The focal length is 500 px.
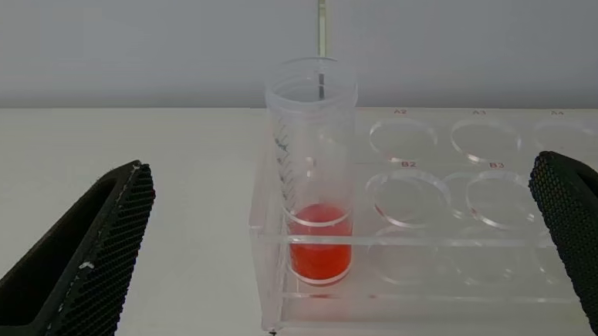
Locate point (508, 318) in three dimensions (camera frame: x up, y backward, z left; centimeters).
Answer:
(-7.1, -23.1, -9.9)

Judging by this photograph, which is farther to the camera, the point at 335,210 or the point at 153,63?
the point at 153,63

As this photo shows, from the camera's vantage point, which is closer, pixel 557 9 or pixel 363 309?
pixel 363 309

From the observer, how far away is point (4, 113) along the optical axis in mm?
369

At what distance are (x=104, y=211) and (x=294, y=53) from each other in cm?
26.1

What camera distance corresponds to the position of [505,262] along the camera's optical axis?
0.24 meters

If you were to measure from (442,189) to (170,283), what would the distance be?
154 millimetres

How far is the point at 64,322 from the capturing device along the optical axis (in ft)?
0.26

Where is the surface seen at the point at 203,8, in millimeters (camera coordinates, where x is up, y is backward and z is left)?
(102, -327, 61)

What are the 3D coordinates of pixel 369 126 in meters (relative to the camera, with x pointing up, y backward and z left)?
(0.027, -0.335, -0.047)

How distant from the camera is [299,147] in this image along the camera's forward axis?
18.7 centimetres

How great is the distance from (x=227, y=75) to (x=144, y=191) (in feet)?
0.81

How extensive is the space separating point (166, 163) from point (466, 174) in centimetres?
18.4

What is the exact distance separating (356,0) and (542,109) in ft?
0.53

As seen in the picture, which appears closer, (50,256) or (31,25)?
(50,256)

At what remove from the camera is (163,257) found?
266 millimetres

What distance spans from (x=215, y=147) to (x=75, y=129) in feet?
0.34

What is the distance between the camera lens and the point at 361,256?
0.813 feet

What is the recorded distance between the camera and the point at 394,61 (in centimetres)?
34.6

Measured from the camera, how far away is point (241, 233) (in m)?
0.28

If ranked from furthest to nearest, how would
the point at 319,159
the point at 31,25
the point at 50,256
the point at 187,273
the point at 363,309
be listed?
the point at 31,25
the point at 187,273
the point at 363,309
the point at 319,159
the point at 50,256

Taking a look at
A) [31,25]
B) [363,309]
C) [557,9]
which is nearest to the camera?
[363,309]

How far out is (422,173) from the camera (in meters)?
0.29
